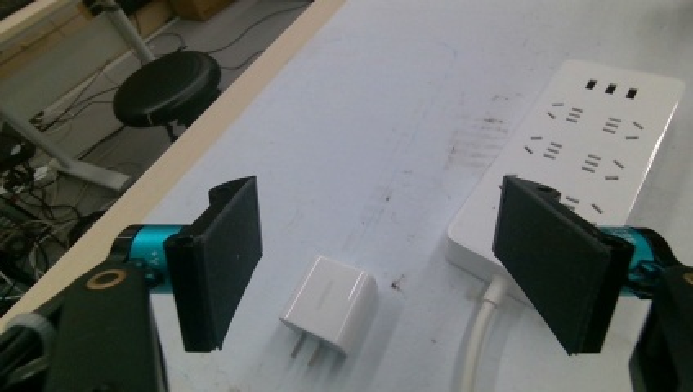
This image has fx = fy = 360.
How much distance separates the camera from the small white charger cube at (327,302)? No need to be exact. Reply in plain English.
From where the picture was taken, the small white charger cube at (327,302) is about 22 cm away.
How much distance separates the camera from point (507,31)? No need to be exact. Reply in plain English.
From where the picture was taken, point (507,31) is about 40 cm away.
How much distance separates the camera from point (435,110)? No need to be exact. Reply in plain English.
From where the picture was taken, point (435,110) is about 35 cm away.
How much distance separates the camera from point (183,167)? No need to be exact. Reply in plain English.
From where the picture was taken, point (183,167) is about 38 cm away.
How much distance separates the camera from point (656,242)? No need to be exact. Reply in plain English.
From where the picture was taken, point (656,242) is about 8 cm away.
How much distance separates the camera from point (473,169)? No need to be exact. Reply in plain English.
From where the picture was taken, point (473,169) is about 29 cm away.
